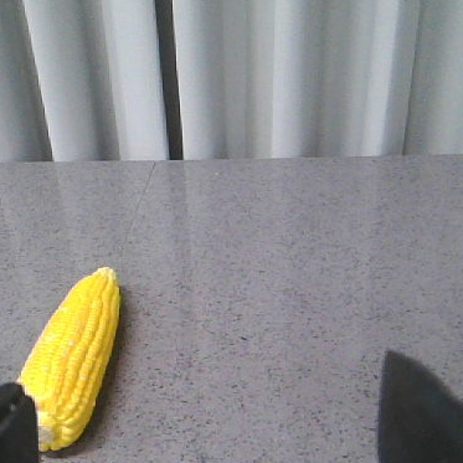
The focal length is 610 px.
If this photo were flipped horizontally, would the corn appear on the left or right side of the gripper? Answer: right
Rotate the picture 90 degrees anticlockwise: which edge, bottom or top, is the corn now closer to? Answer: bottom
